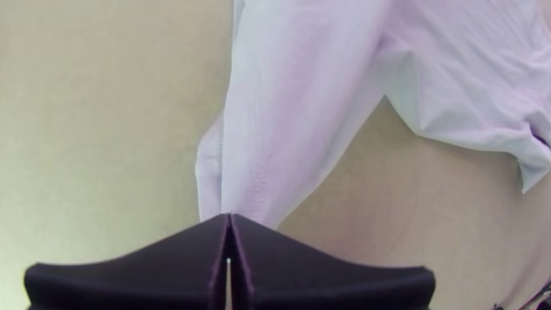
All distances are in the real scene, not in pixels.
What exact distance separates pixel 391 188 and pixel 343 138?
6.1 centimetres

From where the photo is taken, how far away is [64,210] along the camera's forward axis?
0.565 ft

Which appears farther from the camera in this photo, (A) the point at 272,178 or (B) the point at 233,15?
(B) the point at 233,15

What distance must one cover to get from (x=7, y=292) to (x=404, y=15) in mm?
425

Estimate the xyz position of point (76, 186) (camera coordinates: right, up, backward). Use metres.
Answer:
(-0.137, -0.023, -0.175)

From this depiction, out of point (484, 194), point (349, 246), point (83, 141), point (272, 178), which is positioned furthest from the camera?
point (484, 194)

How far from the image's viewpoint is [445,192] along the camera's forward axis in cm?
24.6

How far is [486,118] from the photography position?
0.824 ft

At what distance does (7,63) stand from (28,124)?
59 mm

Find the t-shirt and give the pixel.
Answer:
(317,33)

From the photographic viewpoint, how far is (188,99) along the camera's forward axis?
19.5 cm

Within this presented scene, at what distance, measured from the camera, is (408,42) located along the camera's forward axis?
231 millimetres

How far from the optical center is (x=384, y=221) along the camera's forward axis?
0.753ft

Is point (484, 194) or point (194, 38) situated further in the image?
point (484, 194)

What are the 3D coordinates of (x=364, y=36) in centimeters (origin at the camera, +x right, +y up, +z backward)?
(6.3, 7.9, -18.8)

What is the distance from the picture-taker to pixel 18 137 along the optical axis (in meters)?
0.163

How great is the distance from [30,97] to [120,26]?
0.089 meters

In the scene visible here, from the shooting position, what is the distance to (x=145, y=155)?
18.8 cm
